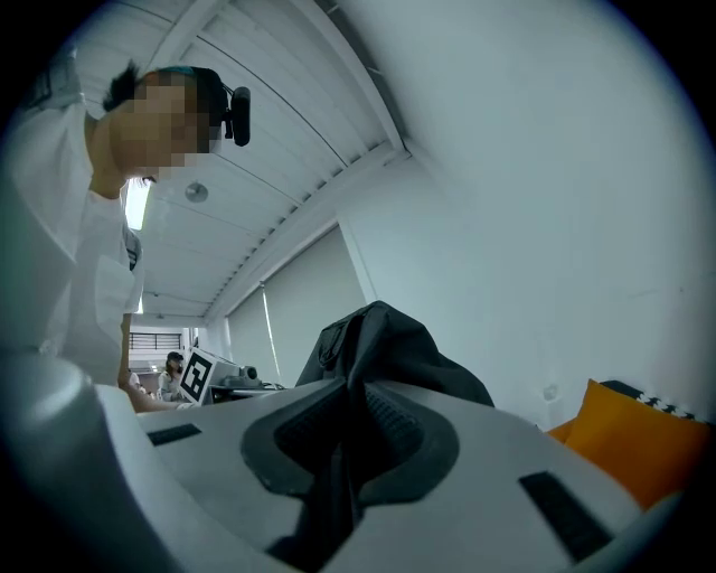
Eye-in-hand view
Identify the one closer to the camera: point 247,341 or point 330,206.
Point 330,206
Can you tell how far point 227,320 is from the camera? A rough figure will do.
Around 290cm
Tell me how far into the scene point 220,257 sits, measured from the camera. A rough figure will do.
Around 205cm
